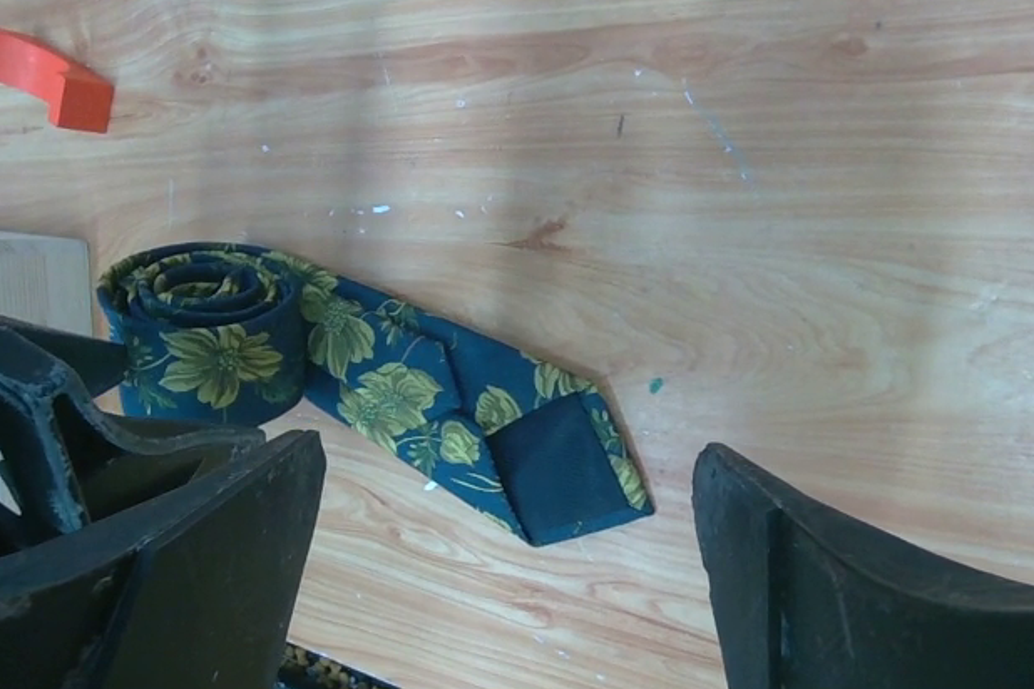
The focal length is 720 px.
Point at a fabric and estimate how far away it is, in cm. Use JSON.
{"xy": [250, 331], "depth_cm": 27.5}
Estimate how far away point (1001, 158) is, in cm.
19.1
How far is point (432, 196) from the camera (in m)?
0.278
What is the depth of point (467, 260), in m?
0.274
